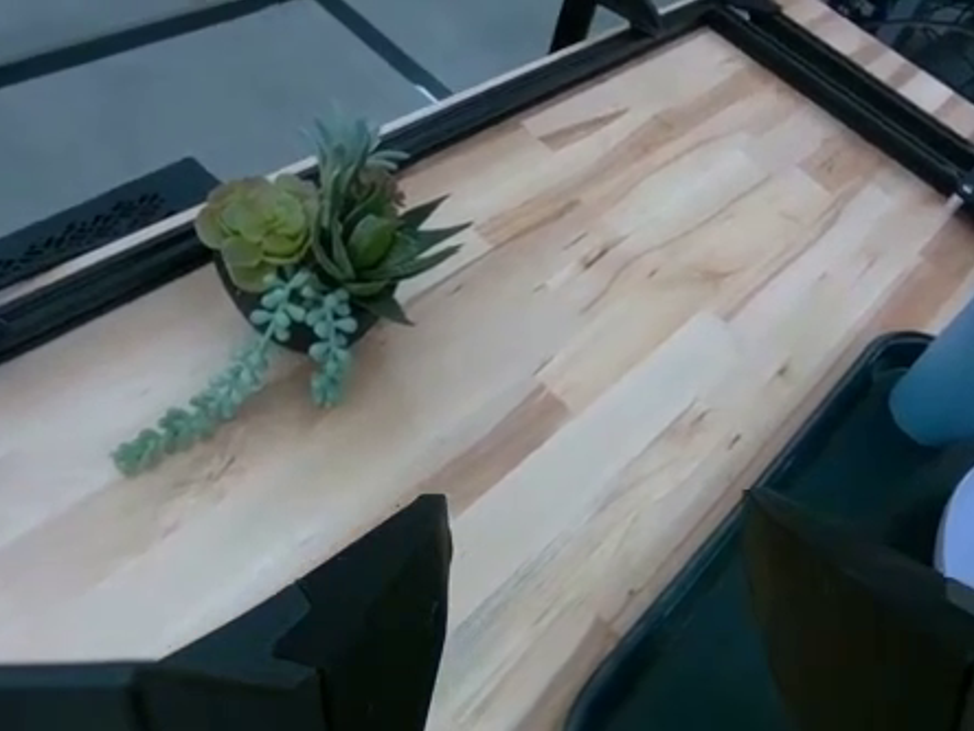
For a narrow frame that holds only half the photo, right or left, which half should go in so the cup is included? Right
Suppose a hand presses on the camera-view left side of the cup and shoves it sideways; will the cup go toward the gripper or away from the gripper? Away from the gripper
